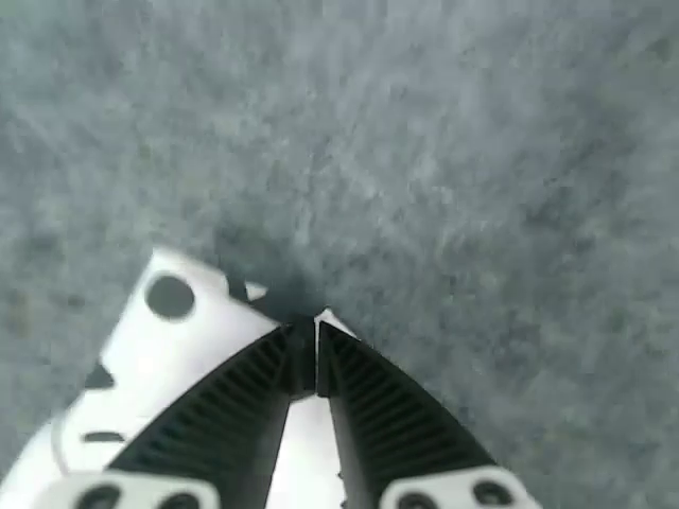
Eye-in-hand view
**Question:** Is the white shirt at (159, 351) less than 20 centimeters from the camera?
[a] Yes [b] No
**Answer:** [a]

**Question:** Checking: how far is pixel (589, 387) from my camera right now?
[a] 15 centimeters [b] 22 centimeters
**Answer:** [a]

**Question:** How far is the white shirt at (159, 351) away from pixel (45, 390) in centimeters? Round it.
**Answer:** 3 centimeters

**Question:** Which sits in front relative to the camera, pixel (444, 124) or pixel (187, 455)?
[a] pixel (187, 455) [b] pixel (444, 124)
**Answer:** [a]

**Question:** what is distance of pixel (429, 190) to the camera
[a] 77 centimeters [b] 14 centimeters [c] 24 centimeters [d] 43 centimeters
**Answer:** [b]

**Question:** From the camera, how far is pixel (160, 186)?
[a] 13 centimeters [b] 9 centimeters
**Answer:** [a]

